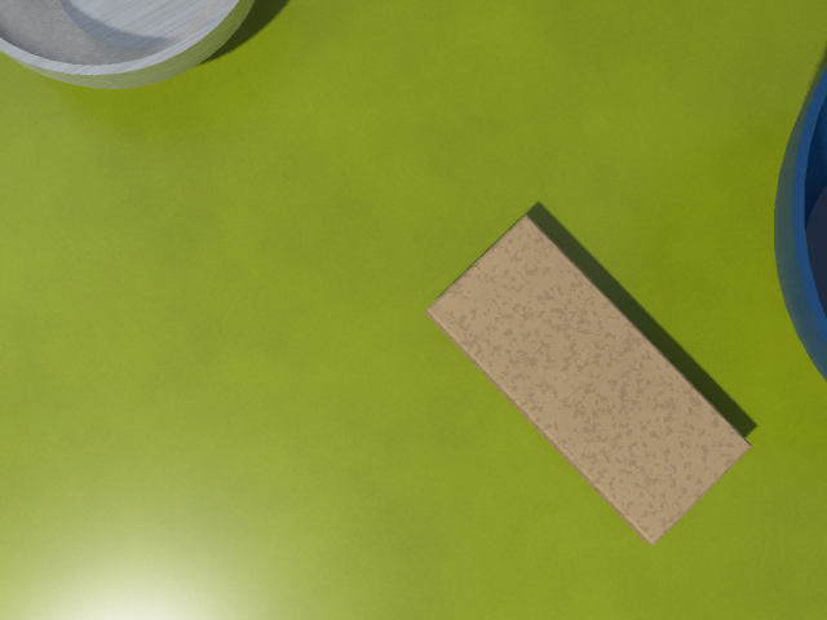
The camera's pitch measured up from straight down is 6 deg.
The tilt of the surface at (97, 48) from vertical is 53 deg.
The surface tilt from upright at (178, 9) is 90 deg.
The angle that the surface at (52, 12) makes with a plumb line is 52 deg.
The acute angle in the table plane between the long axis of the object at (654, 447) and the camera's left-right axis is 46 deg.
